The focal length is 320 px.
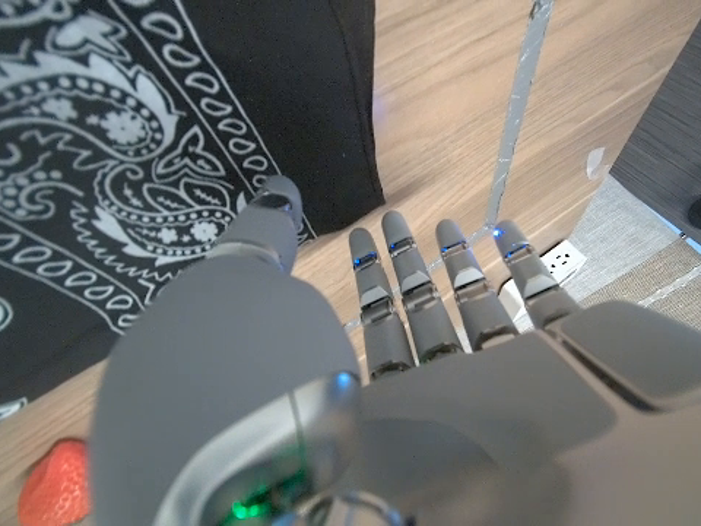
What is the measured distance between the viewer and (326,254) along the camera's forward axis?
0.775 feet

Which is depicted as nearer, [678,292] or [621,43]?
[621,43]

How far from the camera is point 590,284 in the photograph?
0.55 meters

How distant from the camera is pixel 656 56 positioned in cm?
29.1

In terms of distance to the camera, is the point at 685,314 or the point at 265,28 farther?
the point at 685,314

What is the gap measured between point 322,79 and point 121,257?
4.58 inches

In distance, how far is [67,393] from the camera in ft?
0.66

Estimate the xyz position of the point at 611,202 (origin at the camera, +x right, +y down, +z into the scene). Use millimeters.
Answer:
(493, -105, 569)

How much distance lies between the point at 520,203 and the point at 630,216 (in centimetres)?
37.7

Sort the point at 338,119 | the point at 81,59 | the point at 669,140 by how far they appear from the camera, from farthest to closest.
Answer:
the point at 669,140
the point at 338,119
the point at 81,59

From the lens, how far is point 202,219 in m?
0.17

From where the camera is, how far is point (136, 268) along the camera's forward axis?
16.6 cm

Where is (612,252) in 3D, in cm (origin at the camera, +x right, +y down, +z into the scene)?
(47.8, -1.8, 54.7)

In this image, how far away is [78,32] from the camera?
0.341 feet

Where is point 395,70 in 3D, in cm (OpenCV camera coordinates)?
(2.4, -9.0, 16.6)

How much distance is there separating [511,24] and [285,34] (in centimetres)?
13.9

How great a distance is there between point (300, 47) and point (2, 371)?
19.3cm

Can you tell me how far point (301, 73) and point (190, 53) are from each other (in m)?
0.04

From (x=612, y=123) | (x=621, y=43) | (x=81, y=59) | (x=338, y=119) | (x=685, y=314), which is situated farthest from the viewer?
(x=685, y=314)

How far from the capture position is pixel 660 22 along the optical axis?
0.848ft

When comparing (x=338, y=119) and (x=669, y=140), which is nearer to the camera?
(x=338, y=119)

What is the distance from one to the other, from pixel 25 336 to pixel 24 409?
62 mm

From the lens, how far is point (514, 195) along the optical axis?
33.2cm
